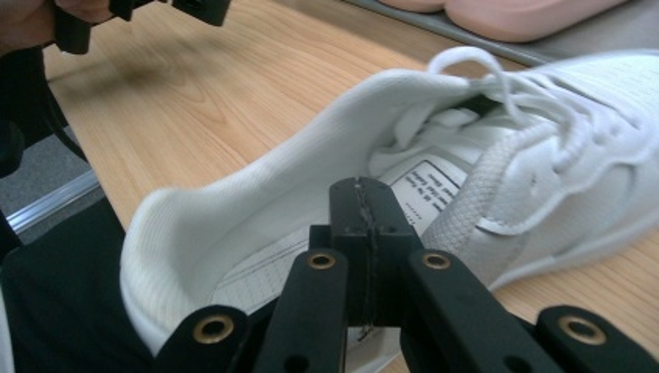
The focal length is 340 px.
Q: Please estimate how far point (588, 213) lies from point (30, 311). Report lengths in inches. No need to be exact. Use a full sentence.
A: The real-world distance between point (588, 213) and point (30, 311) is approximately 15 inches.
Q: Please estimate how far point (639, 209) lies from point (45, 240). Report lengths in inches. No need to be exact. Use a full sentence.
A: The real-world distance between point (639, 209) and point (45, 240) is approximately 17 inches.
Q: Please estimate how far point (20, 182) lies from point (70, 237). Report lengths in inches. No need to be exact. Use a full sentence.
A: The real-world distance between point (20, 182) and point (70, 237) is approximately 46 inches.
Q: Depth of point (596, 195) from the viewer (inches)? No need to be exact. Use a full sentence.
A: Point (596, 195) lies at roughly 5 inches from the camera.
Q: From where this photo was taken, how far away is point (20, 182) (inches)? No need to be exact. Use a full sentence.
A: The camera depth at point (20, 182) is 46 inches.
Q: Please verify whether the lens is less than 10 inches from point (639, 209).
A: yep
